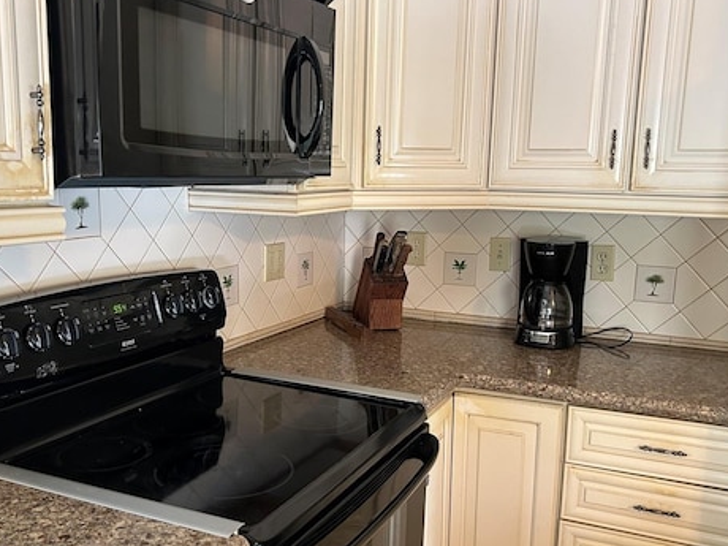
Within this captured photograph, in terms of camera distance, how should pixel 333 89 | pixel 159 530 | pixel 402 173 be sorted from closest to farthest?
pixel 159 530 → pixel 333 89 → pixel 402 173

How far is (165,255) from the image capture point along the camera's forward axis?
1774 millimetres

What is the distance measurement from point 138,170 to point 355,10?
993mm

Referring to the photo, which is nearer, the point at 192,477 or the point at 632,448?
the point at 192,477

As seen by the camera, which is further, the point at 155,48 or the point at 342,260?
the point at 342,260

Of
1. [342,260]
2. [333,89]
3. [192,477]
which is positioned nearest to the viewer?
[192,477]

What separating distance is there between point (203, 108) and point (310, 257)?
1149 mm

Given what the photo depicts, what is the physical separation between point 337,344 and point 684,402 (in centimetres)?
90

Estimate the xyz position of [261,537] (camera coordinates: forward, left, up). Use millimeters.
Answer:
(1047, 140, -364)

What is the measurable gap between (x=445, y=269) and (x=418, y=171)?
1.69 feet

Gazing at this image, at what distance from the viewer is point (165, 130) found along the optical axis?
46.9 inches

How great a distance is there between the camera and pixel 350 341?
223 cm

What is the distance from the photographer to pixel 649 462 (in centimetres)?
182

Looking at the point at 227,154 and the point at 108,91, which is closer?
the point at 108,91

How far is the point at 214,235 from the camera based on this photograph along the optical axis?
194cm

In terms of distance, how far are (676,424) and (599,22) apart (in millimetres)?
988

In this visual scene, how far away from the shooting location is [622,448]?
6.02 ft

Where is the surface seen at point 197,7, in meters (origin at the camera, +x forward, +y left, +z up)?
(1.23, 0.26, 0.42)

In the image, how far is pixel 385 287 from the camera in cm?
231

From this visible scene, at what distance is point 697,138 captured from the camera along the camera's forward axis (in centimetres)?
192

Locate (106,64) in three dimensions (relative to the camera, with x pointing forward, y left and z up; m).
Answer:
(1.08, 0.36, 0.29)

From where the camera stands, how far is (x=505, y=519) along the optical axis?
195 cm

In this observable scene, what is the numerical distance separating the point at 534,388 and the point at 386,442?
0.57 meters
